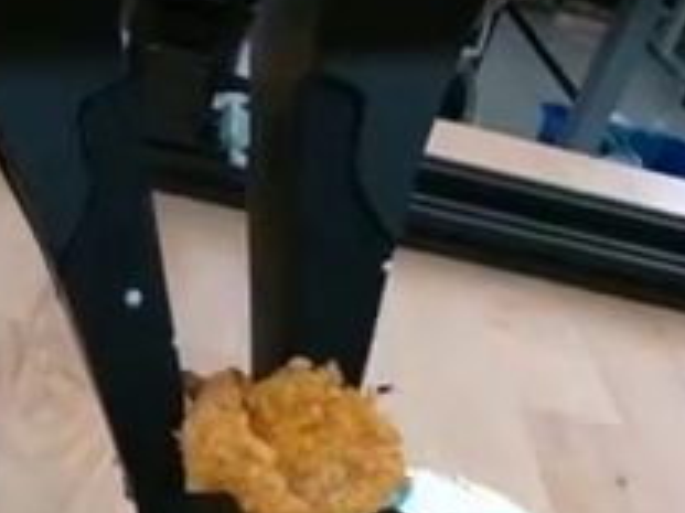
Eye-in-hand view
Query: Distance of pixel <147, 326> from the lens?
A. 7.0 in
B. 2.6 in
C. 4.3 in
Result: C. 4.3 in
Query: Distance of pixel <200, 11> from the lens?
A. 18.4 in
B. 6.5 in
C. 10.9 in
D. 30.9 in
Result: A. 18.4 in
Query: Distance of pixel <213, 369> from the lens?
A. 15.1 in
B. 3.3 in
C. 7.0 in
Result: A. 15.1 in
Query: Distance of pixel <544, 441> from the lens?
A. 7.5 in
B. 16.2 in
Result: B. 16.2 in
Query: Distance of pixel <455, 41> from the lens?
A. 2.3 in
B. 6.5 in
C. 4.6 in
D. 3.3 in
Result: C. 4.6 in
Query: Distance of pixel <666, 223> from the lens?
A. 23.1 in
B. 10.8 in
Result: A. 23.1 in
